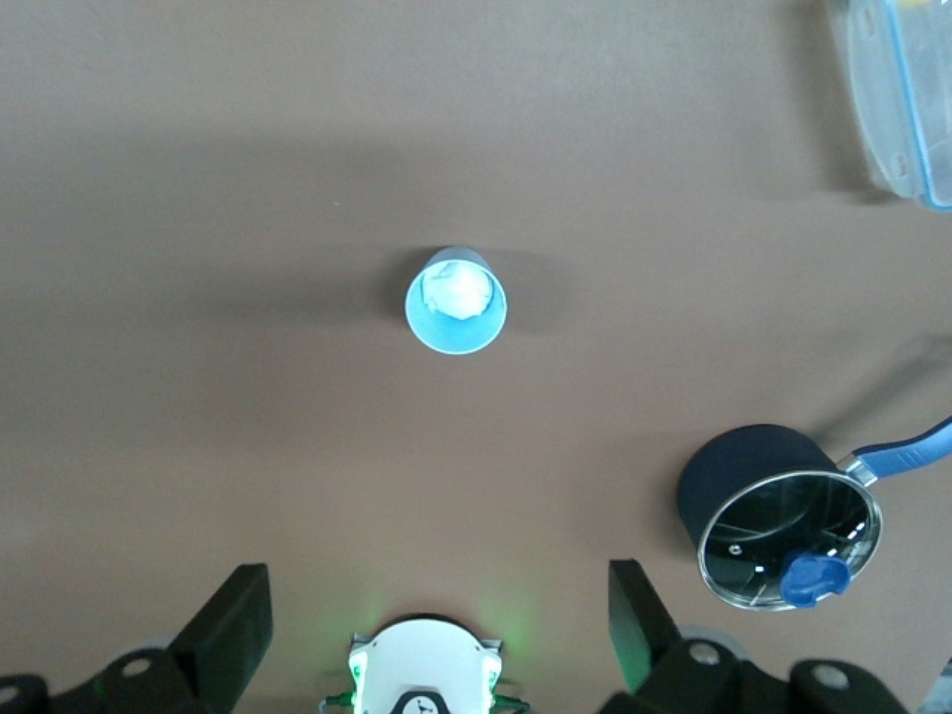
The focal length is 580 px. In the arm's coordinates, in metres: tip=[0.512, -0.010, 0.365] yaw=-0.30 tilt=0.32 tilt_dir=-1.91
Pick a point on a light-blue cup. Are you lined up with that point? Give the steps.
Light-blue cup: at (457, 281)
Where the gripper would land: (466, 254)
Offset right in the image ≈ -0.009 m
Offset up in the image ≈ -0.023 m
Image right, in the arm's axes = (cos(yaw), sin(yaw)) = (cos(-0.30), sin(-0.30)) = (0.955, -0.296)
Image up, in the arm's axes = (-sin(yaw), cos(yaw)) = (0.296, 0.955)
Move = offset right × image right + offset up × image up = -0.009 × (0.955, -0.296) + (-0.023) × (0.296, 0.955) = (-0.015, -0.019) m
Goal = tip + move = (0.512, -0.010) + (-0.015, -0.019) = (0.497, -0.029) m
Distance to move = √((-0.015)² + (-0.019)²) = 0.024 m
Lined up (within 0.02 m)? 0.024 ≥ 0.02, so no
